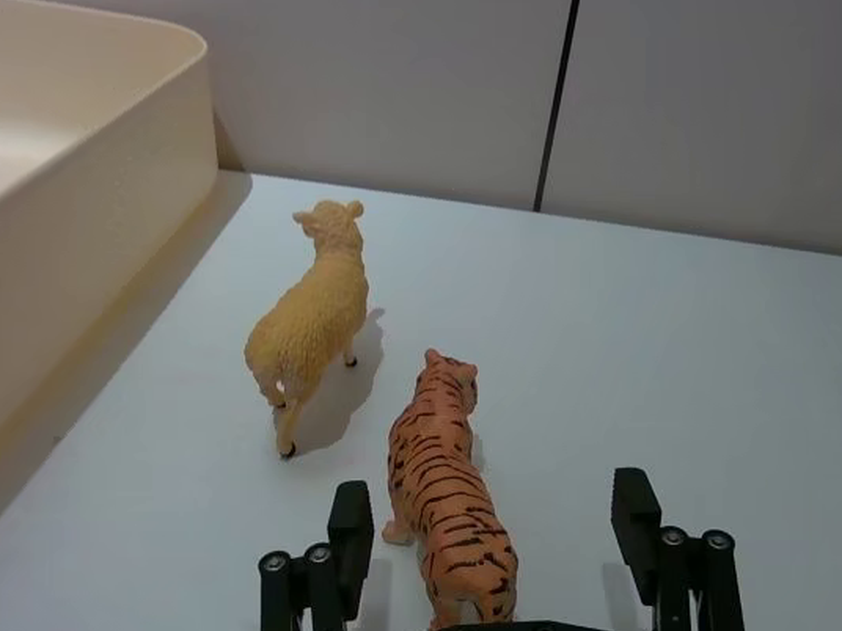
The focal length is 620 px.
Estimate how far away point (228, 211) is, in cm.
35.5
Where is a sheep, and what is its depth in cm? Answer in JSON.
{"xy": [314, 317], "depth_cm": 21.6}
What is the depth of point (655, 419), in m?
0.276
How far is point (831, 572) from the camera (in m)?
0.225
